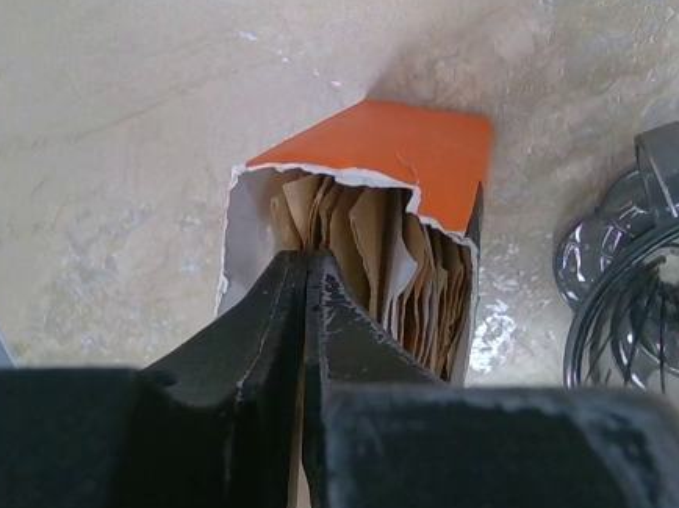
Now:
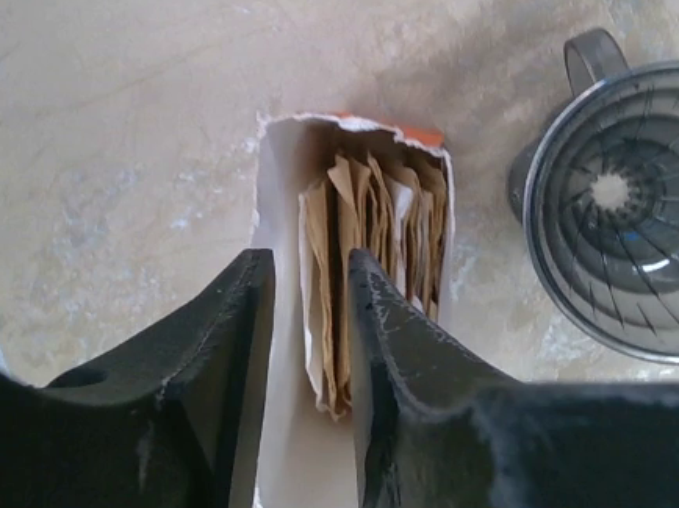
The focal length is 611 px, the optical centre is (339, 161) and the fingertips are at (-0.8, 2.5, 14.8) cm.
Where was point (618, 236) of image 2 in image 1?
out of view
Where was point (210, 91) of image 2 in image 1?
[214, 128]
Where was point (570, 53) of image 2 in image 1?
[640, 154]
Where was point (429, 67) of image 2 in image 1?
[467, 113]
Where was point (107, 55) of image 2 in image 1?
[101, 83]
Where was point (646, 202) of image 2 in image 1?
out of view
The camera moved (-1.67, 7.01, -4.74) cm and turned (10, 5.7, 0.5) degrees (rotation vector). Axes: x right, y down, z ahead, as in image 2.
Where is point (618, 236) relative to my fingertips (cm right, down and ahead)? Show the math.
Match in image 1: out of view, so can't triangulate
Estimated depth ≈ 27.3 cm
Right of the camera = (x - centre x) × depth / focal length = (618 - 339) × 27.3 / 611 = 12.5 cm
Down from the camera = (y - centre y) × depth / focal length = (236 - 161) × 27.3 / 611 = 3.4 cm
From the fingertips = (right, down, depth) - fingertips = (12.5, 3.4, 27.3) - (-0.8, 2.5, 14.8) = (13.3, 0.9, 12.5) cm
Between the fingers? no
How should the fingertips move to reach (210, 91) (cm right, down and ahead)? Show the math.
Match in image 1: (214, 128)
Lens distortion: small
Without the rotation = (214, 128) rotated by (-10, -5.7, -0.5) degrees = (148, 237)
Shift in y = 237 - 91 = 146 px
Pixels from centre = 237 - 161 = 76 px
Depth = (focal length × move down - pixels from centre × move ahead) / shift = (611 × 7.01 - 76 × (-4.74)) / 146 = (4283.11 - (-360.24)) / 146 = 4643.35 / 146 = 31.8 cm
Right of the camera = (x - centre x) × depth / focal length = (210 - 339) × 31.8 / 611 = -6.7 cm
Down from the camera = (y - centre y) × depth / focal length = (91 - 161) × 31.8 / 611 = -3.6 cm
From the fingertips = (right, down, depth) - fingertips = (-6.7, -3.6, 31.8) - (-0.8, 2.5, 14.8) = (-5.9, -6.1, 17.0) cm
Between the fingers? no
